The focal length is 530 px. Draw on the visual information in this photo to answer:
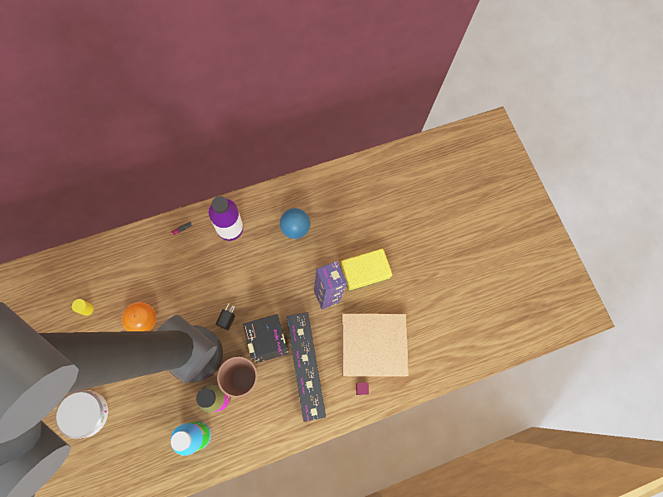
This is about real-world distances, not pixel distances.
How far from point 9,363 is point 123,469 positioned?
2.113ft

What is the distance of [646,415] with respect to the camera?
5.664 ft

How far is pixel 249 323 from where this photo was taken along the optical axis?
36.81 inches

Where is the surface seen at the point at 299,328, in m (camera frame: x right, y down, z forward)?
(-0.062, 0.155, 1.019)

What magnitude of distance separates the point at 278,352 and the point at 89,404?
36.1 centimetres

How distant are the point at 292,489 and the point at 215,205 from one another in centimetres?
104.2

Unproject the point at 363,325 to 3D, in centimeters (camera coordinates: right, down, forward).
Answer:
(6.3, 15.3, 103.7)

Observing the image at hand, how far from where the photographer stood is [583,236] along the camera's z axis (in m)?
1.891

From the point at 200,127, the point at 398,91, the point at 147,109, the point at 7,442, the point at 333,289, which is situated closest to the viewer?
the point at 7,442

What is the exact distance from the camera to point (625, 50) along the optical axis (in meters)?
2.128

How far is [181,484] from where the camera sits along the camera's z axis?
96.5cm

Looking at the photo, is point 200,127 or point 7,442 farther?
point 200,127

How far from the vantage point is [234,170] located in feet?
5.094

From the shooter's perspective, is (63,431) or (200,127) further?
(200,127)

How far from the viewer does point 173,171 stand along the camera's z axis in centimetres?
143.3

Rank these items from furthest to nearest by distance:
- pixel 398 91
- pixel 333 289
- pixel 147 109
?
pixel 398 91 → pixel 147 109 → pixel 333 289

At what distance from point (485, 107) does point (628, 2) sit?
2.736 feet

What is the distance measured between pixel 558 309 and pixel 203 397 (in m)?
0.733

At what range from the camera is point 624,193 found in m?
1.948

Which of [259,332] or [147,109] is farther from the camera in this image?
[147,109]

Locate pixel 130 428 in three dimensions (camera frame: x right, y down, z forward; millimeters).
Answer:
(-377, 338, 987)

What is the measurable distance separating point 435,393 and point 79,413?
0.669 m

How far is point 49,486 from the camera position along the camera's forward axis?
95.2cm
